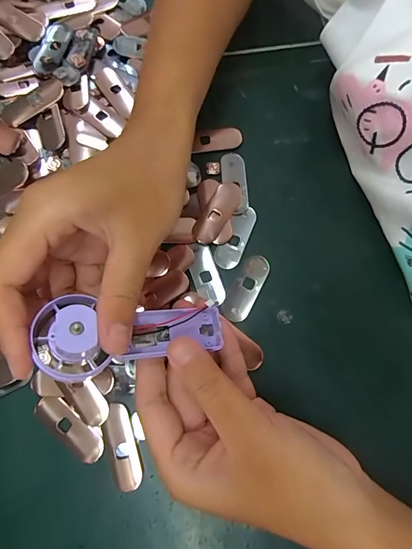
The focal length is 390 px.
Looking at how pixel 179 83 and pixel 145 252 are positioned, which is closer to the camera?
pixel 145 252

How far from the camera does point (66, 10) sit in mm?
317

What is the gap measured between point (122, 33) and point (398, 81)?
214mm

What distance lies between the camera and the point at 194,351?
0.187m

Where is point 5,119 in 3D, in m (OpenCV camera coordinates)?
(-0.148, -0.115, 0.285)

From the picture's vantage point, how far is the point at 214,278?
26.8 centimetres

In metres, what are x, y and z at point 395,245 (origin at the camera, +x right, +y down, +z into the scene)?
(0.128, -0.020, 0.260)

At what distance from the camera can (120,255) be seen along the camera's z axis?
7.11 inches

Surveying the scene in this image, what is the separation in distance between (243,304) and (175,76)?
0.481 feet

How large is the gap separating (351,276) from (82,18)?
29.6cm

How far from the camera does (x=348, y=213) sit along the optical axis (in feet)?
0.932

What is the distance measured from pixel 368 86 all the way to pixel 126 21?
0.207 meters

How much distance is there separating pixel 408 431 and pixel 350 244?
130 mm

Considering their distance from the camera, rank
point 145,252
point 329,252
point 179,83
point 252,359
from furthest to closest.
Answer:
point 329,252 > point 252,359 > point 179,83 > point 145,252

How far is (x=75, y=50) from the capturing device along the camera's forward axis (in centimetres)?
29.6

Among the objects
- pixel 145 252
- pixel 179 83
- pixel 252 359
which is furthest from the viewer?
pixel 252 359

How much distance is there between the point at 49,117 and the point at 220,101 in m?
0.131

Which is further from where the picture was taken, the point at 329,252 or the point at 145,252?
the point at 329,252

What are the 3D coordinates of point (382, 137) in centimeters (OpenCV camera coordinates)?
(11.2, -8.7, 24.5)

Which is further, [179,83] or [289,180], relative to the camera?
[289,180]

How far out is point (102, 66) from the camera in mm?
302

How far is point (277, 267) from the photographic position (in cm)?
27.0

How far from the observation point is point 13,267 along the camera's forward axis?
0.162 meters
